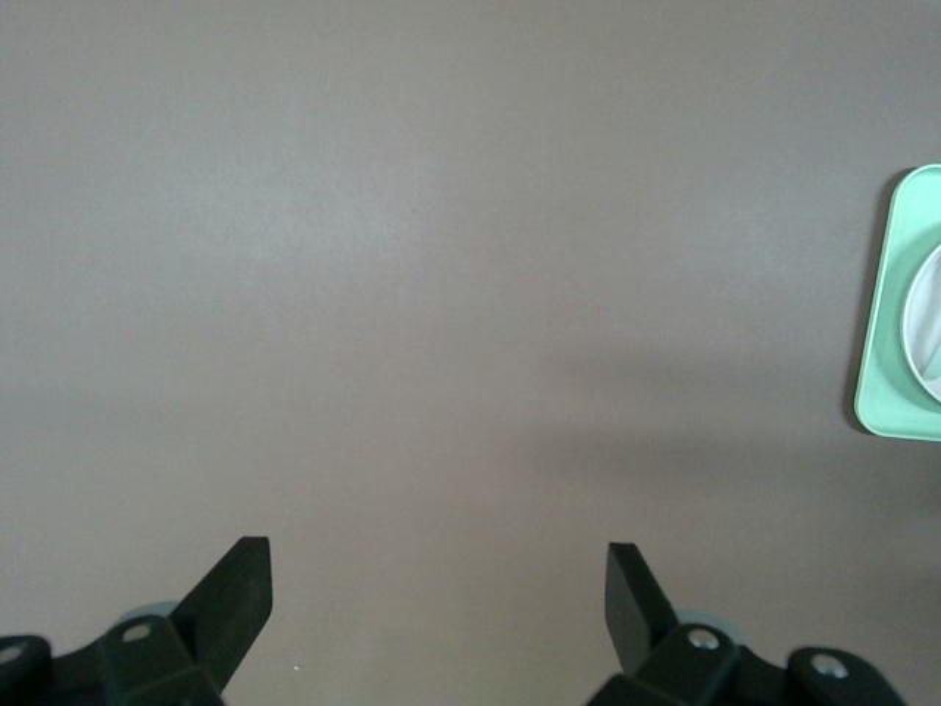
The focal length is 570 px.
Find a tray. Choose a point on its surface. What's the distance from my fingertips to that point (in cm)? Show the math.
Where the fingertips would meet: at (439, 574), depth ≈ 16.4 cm
Tray: at (897, 408), depth ≈ 57.3 cm
Ahead = object depth − fingertip depth = 57.3 − 16.4 = 40.9 cm
Right of the fingertips ≈ 43.9 cm
Down from the fingertips ≈ -1.3 cm
Distance = √(ahead² + right² + down²) = √(40.9² + 43.9² + (-1.3)²) = 60.0 cm
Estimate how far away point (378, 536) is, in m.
0.60
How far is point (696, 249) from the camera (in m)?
0.56
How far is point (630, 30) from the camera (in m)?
0.53
